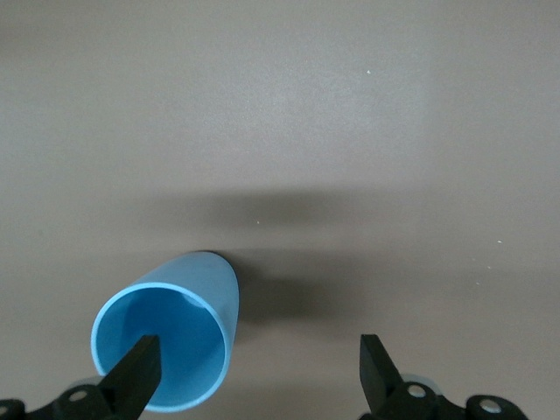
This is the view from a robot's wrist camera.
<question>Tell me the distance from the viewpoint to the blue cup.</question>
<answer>About 238 mm.</answer>
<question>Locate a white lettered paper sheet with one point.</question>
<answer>White lettered paper sheet not visible.</answer>
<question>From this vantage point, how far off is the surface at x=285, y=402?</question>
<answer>About 309 mm.</answer>
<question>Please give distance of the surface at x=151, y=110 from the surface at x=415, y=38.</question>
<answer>About 202 mm.</answer>
